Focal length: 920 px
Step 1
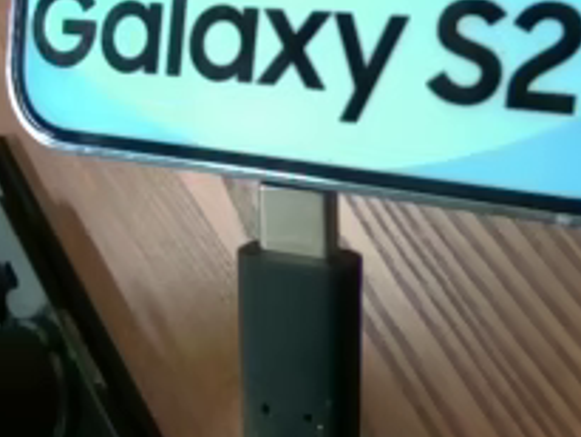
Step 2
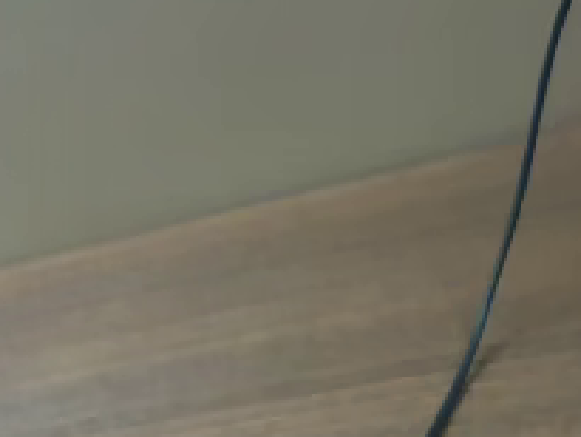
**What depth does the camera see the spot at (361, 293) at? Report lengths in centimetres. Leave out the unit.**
50.1

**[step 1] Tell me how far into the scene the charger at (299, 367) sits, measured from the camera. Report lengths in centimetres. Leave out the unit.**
9.3

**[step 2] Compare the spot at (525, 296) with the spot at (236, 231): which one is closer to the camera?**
spot at (525, 296)

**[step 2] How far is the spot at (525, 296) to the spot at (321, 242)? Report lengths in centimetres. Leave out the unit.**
15.4

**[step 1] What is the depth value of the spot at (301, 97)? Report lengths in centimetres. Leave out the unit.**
7.7

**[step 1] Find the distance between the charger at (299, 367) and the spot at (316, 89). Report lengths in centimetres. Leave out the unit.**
3.1

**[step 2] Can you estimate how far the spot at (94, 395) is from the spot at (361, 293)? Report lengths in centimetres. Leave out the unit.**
15.4

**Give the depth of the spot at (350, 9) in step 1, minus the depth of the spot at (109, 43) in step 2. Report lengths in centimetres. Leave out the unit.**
-53.6

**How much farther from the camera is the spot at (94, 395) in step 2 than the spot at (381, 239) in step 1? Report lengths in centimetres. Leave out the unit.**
16.3

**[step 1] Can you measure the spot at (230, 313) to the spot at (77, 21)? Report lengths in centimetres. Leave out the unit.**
30.5

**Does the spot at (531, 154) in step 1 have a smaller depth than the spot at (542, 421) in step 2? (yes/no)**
yes

